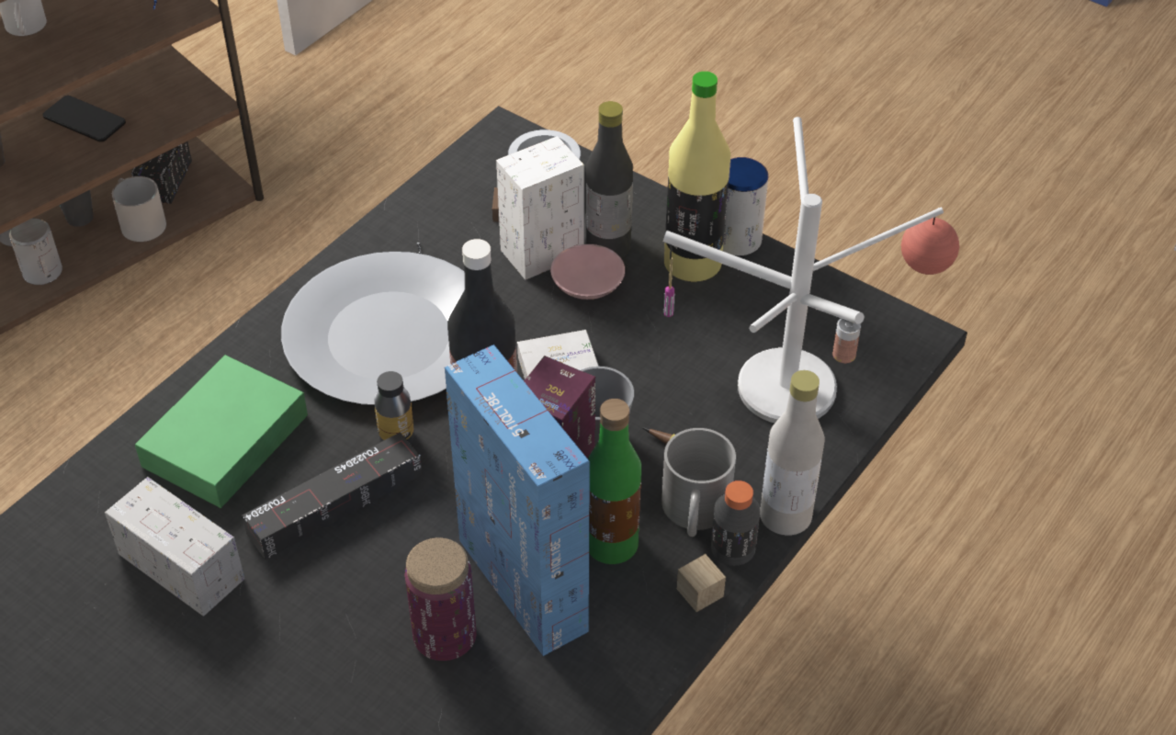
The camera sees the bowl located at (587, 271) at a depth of 2.22 m.
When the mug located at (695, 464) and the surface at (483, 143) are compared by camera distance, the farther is the surface at (483, 143).
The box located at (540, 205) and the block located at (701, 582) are 0.56 m apart.
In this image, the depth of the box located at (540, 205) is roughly 2.14 m.
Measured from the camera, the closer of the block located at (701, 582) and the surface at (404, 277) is the block located at (701, 582).
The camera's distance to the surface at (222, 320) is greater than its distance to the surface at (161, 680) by 1.38 m.
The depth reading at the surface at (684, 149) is 2.08 m.
